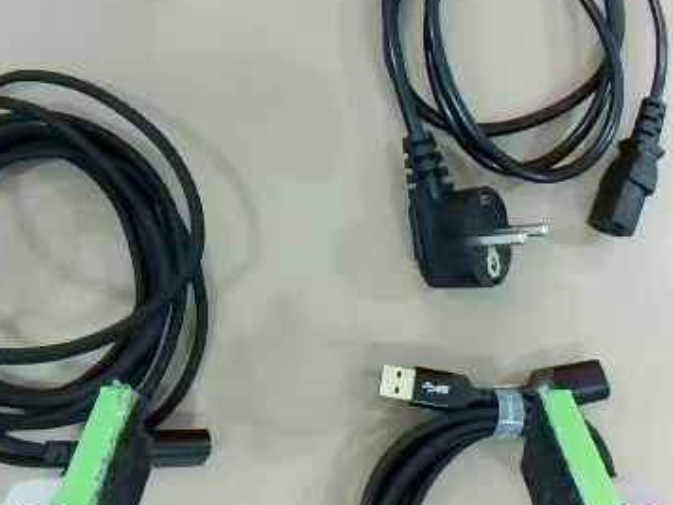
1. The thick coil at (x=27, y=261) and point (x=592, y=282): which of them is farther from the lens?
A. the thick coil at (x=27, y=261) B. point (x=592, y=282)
B. point (x=592, y=282)
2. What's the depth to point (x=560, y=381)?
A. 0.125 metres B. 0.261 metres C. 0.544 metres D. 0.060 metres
B. 0.261 metres
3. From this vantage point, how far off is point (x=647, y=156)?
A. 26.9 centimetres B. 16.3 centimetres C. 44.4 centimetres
A. 26.9 centimetres
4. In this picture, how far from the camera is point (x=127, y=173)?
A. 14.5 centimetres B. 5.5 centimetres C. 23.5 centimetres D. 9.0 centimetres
C. 23.5 centimetres
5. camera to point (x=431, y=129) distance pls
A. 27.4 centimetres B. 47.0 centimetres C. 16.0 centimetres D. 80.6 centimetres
A. 27.4 centimetres
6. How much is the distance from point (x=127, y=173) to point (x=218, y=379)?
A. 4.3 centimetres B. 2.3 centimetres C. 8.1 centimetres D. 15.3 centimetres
C. 8.1 centimetres
